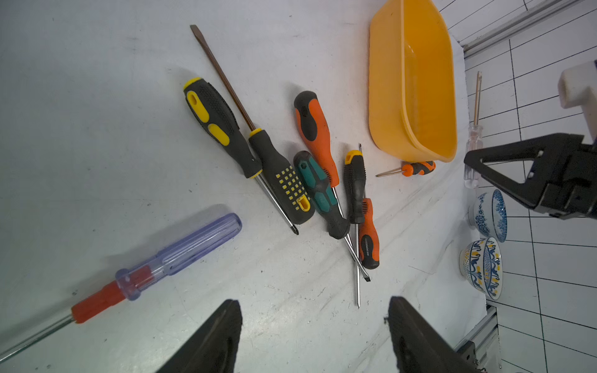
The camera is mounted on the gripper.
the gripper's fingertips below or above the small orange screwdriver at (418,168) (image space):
below
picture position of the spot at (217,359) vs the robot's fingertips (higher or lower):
lower
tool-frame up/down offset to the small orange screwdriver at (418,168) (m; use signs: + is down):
0.048
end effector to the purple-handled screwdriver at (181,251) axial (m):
0.051
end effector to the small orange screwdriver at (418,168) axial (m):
0.271
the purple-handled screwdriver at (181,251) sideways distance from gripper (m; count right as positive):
-0.089
